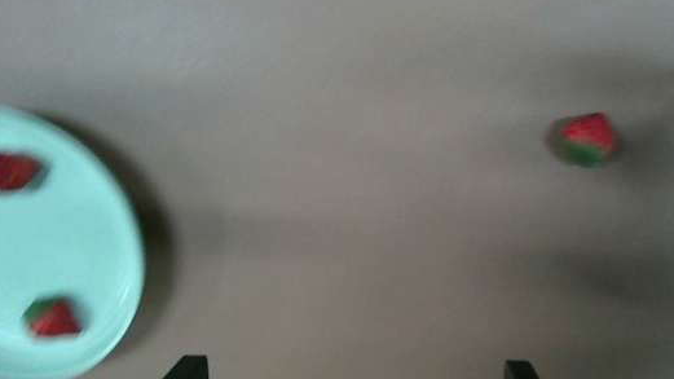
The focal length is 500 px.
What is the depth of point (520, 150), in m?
0.341
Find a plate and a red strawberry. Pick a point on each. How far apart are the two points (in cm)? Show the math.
Plate: pixel (64, 237), depth ≈ 36.0 cm
Red strawberry: pixel (0, 170), depth ≈ 32.8 cm
Offset in the image plane ≈ 5.1 cm
Depth offset = 36.0 - 32.8 = 3.2 cm
Total distance = sqrt(offset in the image plane^2 + depth offset^2) = sqrt(5.1^2 + 3.2^2) = 6.0 cm
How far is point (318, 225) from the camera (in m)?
0.356
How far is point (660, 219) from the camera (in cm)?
34.8
